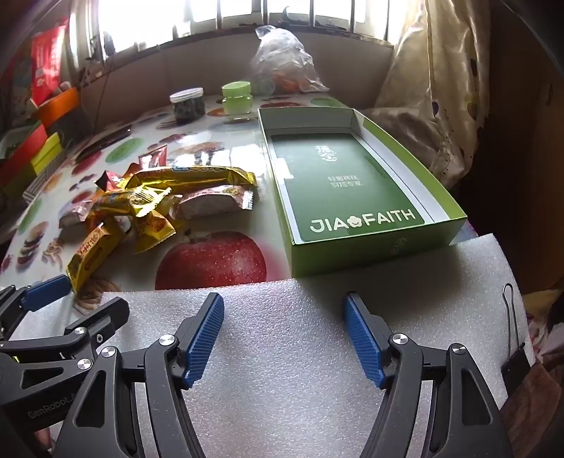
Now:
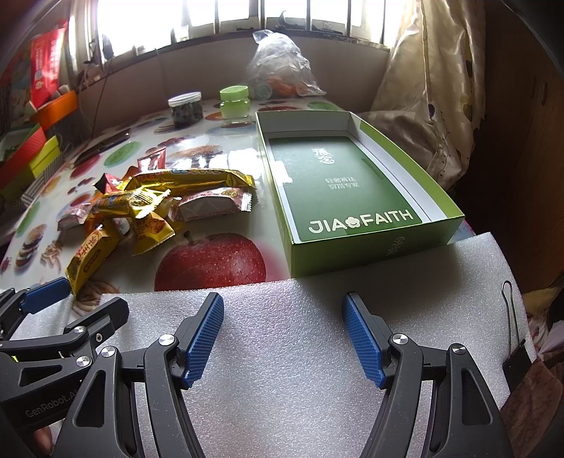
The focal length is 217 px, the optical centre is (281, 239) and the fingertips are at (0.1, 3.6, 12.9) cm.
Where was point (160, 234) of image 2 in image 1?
[161, 232]
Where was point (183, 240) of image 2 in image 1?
[184, 239]
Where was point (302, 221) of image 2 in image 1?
[303, 219]
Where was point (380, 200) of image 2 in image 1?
[383, 199]
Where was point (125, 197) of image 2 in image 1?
[125, 195]
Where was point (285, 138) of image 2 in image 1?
[288, 135]
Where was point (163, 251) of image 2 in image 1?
[164, 250]
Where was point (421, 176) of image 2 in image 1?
[424, 176]
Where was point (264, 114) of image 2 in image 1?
[266, 111]
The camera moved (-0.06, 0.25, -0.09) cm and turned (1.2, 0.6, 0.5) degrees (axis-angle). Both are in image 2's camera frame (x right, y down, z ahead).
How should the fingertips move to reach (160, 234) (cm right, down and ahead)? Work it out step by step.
In image 1: (161, 232)
Lens distortion: too large to triangulate
Depth by eye: about 15.0 cm
Right of the camera: about -9.4 cm
Down from the camera: about -0.4 cm
Offset = (right, down, depth) - fingertips = (-9.4, -0.4, 15.0) - (0.1, 3.6, 12.9) = (-9.5, -4.0, 2.1) cm
Between the fingers? no
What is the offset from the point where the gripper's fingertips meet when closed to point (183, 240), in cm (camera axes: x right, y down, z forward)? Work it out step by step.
In image 1: (184, 239)
Lens distortion: small
With the camera's turn undone = (184, 239) rotated by (-1.2, -0.6, -0.5) degrees = (181, 244)
Shift in y = 244 - 240 = 4 px, too small to triangulate
Depth by eye: about 16.3 cm
Right of the camera: about -7.9 cm
Down from the camera: about 0.1 cm
Offset = (right, down, depth) - fingertips = (-7.9, 0.1, 16.3) - (0.1, 3.6, 12.9) = (-8.0, -3.5, 3.4) cm
Between the fingers? no
